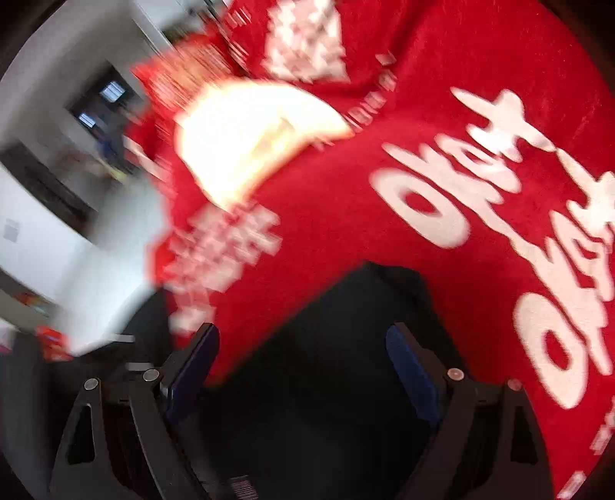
How far is the spot at (409, 314) from me, looking through this camera in cm?
12.2 cm
How far is the spot at (392, 245) from me, looking through this camera in cm?
19.5 cm
How far is the spot at (399, 232) from me, looking through this camera in cm?
19.9 cm
How far is the spot at (260, 140) from me, looking through this camera in cm?
36.9 cm
